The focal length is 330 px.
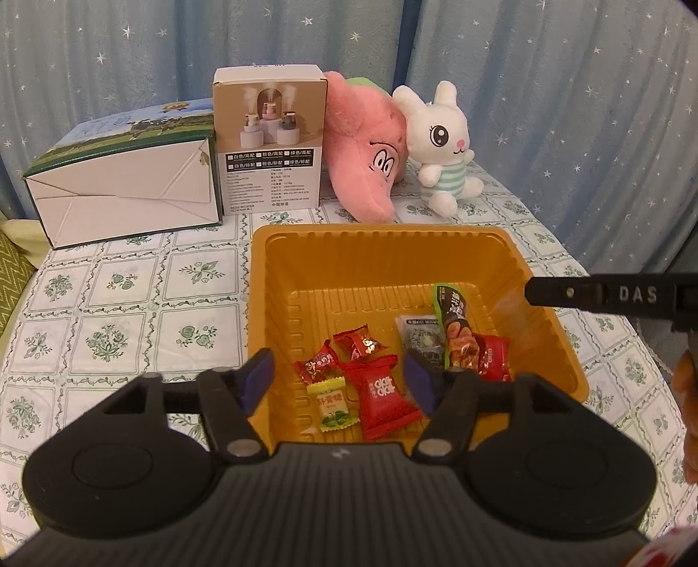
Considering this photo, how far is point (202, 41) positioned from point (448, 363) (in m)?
0.723

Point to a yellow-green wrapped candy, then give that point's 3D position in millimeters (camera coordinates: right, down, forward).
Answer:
(334,404), at (-4, 100, 239)

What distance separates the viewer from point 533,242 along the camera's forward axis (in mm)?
438

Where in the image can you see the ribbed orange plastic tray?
(279,279)

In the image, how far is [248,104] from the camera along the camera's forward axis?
0.318 m

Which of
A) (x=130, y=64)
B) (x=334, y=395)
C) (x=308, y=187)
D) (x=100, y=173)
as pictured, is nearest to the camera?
(x=334, y=395)

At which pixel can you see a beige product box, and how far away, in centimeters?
(271,140), 35.8 centimeters

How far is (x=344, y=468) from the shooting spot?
0.178 feet

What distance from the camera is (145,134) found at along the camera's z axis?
1.018 feet

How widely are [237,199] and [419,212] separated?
0.257 m

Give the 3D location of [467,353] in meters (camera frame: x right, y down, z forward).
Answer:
(0.105, 0.064, 0.250)

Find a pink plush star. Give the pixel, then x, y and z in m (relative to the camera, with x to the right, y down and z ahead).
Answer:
(362, 153), at (0.030, -0.160, 0.404)

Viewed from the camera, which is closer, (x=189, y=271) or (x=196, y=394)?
(x=196, y=394)

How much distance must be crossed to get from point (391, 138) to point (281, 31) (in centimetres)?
34.8

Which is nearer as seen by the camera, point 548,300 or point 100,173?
point 548,300

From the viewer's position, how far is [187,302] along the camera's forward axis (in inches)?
12.05

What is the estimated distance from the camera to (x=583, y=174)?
2.136 feet

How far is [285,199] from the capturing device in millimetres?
421

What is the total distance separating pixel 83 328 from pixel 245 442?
32.0cm

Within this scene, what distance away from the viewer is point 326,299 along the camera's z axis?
324mm

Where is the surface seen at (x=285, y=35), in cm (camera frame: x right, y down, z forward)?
(-10.6, -46.3, 49.8)

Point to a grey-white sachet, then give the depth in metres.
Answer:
[419, 338], 0.277 metres

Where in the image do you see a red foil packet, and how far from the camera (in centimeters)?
(493, 358), 26.1 centimeters
